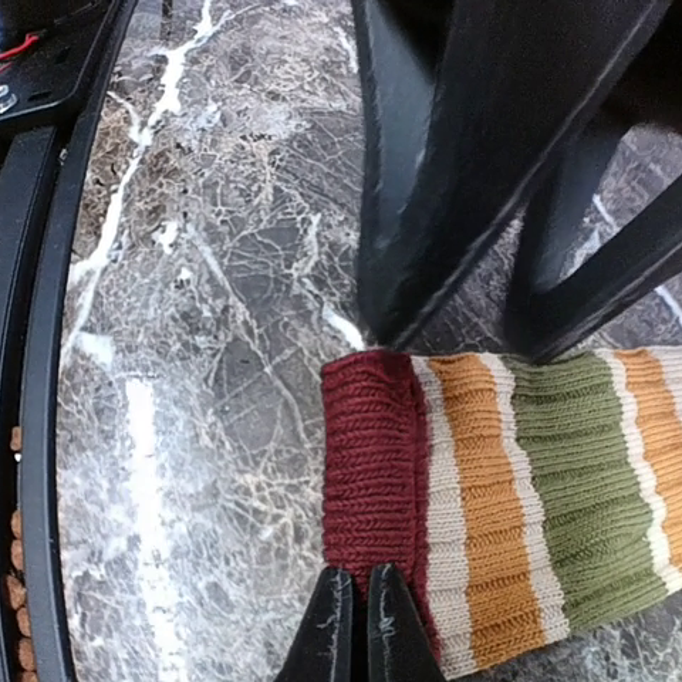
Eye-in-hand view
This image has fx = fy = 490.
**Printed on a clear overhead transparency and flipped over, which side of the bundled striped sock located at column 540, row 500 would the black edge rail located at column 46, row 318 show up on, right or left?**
right

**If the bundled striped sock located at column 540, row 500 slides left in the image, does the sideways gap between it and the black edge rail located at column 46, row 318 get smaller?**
yes

